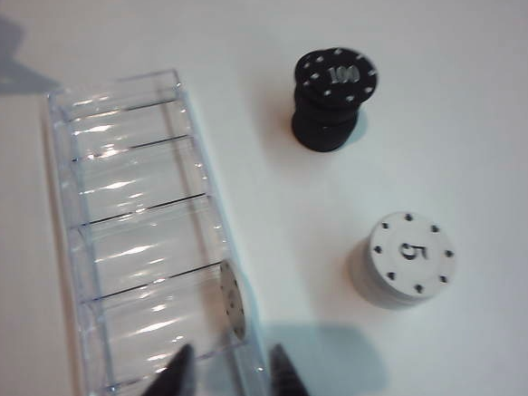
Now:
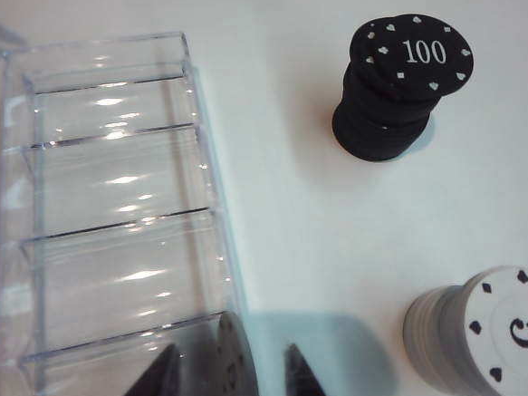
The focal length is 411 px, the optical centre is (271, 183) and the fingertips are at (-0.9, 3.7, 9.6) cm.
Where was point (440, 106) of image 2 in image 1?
[367, 105]
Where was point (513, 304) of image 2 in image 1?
[403, 234]
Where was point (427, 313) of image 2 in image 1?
[359, 249]
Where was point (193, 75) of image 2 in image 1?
[184, 98]
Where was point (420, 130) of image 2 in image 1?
[352, 126]
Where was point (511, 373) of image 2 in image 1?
[401, 275]
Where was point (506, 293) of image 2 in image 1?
[398, 228]
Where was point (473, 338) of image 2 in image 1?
[376, 256]
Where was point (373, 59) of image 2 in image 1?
[309, 82]
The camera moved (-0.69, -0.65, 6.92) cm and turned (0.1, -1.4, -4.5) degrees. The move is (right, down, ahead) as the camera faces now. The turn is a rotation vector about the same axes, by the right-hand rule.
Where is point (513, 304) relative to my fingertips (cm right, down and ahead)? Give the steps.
Match in image 1: (403, 234)
Lens distortion: small
Corrected for the turn = (403, 234) rotated by (-0.1, 1.4, 4.5) degrees = (410, 246)
Disparity in x = 410 − 513 = -103 px
Pixels from centre = 410 − 271 = 139 px
Depth = (focal length × move right − pixels from centre × move ahead) / disparity = (411 × (-0.69) − 139 × 6.92) / (-103) = (-283.59 − 961.88) / (-103) = -1245.47 / (-103) = 12.1 cm
Right of the camera = (x − centre x) × depth / focal length = (513 − 271) × 12.1 / 411 = 7.1 cm
Down from the camera = (y − centre y) × depth / focal length = (304 − 183) × 12.1 / 411 = 3.6 cm
Offset = (right, down, depth) − fingertips = (7.1, 3.6, 12.1) − (-0.9, 3.7, 9.6) = (8.0, -0.1, 2.5) cm
Would closing now pinch that exact spot? no
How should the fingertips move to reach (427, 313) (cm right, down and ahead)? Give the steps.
Match in image 1: (359, 249)
Lens distortion: small
Corrected for the turn = (359, 249) rotated by (-0.1, 1.4, 4.5) degrees = (364, 257)
Disparity in x = 364 − 427 = -63 px
Pixels from centre = 364 − 271 = 93 px
Depth = (focal length × move right − pixels from centre × move ahead) / disparity = (411 × (-0.69) − 93 × 6.92) / (-63) = (-283.59 − 643.56) / (-63) = -927.15 / (-63) = 14.7 cm
Right of the camera = (x − centre x) × depth / focal length = (427 − 271) × 14.7 / 411 = 5.6 cm
Down from the camera = (y − centre y) × depth / focal length = (313 − 183) × 14.7 / 411 = 4.6 cm
Offset = (right, down, depth) − fingertips = (5.6, 4.6, 14.7) − (-0.9, 3.7, 9.6) = (6.5, 0.9, 5.1) cm
Would closing now pinch that exact spot? no
